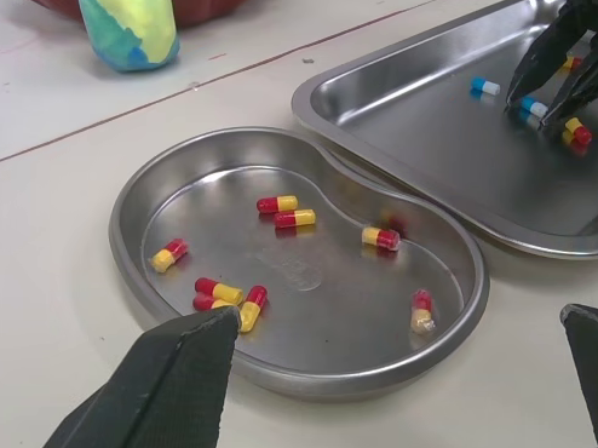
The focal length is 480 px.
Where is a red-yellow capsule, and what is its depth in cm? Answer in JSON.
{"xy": [174, 250], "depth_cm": 21.5}
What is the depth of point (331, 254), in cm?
22.2
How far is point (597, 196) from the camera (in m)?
0.25
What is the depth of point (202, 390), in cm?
8.2
